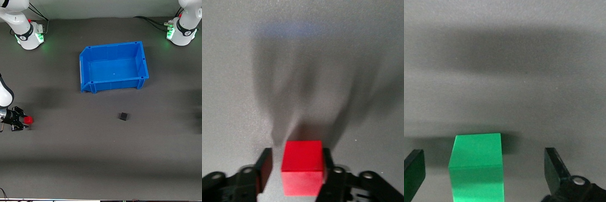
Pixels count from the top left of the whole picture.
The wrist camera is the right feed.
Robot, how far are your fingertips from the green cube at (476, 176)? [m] 0.027
